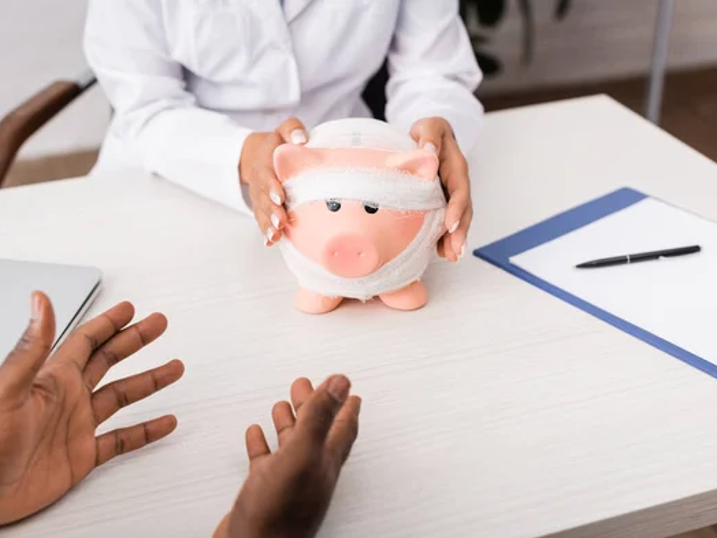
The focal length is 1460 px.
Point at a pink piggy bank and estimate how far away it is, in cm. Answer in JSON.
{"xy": [360, 215], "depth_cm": 137.8}
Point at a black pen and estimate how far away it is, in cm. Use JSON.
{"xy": [639, 258], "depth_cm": 153.3}
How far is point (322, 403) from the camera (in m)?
1.189
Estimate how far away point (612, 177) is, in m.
1.721
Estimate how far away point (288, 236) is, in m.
1.432
